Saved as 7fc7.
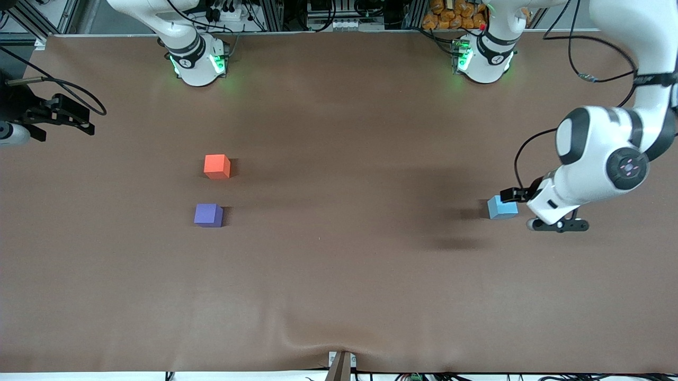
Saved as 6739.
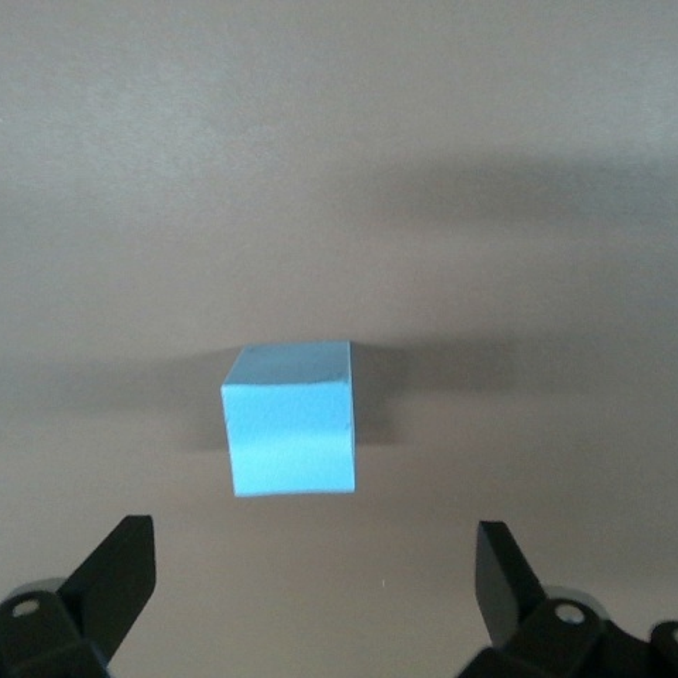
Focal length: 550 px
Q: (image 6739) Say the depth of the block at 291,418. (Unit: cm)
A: 25.3 cm
